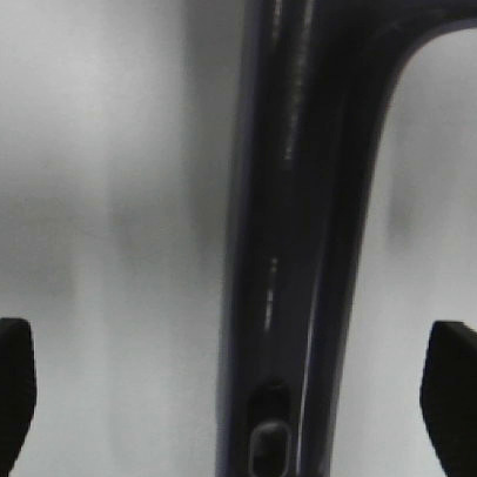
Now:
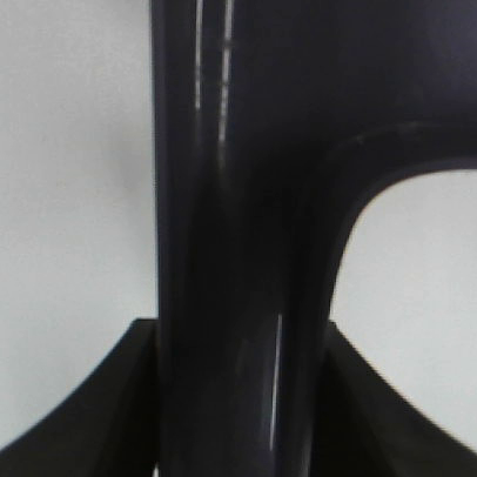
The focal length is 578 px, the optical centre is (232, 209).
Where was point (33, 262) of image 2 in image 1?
hidden
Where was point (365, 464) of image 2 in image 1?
on the gripper
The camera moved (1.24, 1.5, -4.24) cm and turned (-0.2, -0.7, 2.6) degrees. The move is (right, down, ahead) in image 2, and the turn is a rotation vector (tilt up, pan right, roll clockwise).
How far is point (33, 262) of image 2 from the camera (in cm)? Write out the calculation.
Match in image 1: hidden, so can't triangulate
Depth ≈ 20.2 cm
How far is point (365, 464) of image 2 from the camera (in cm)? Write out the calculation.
Match in image 1: it moves with the camera, so can't triangulate
Depth ≈ 7.6 cm
